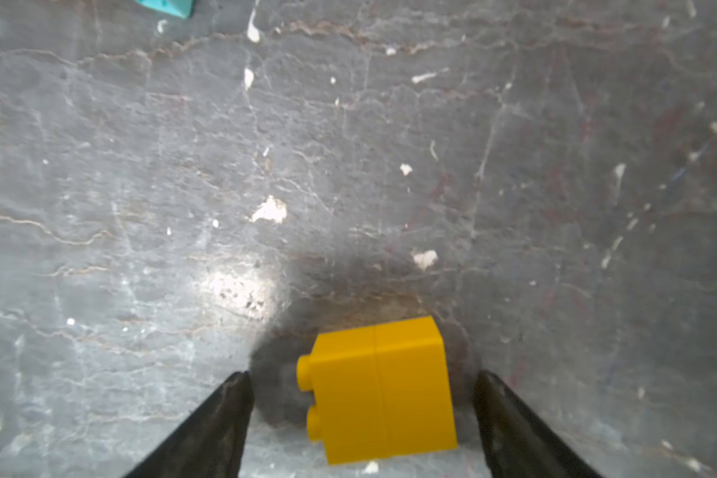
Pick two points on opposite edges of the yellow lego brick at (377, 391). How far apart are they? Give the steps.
True size ≈ 3.8 cm
Opposite edges: (316, 401), (448, 381)
Size in the image = √((448 − 316)² + (401 − 381)²) = 134 px
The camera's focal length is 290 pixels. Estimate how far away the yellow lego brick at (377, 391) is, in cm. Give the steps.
Distance from the camera = focal length × true size / size in the image = 290 × 3.8 / 134 = 8.2 cm
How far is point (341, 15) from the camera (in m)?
0.086
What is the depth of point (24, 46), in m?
0.088
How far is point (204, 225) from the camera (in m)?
0.093
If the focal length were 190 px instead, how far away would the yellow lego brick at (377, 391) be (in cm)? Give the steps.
Distance from the camera = focal length × true size / size in the image = 190 × 3.8 / 134 = 5.4 cm
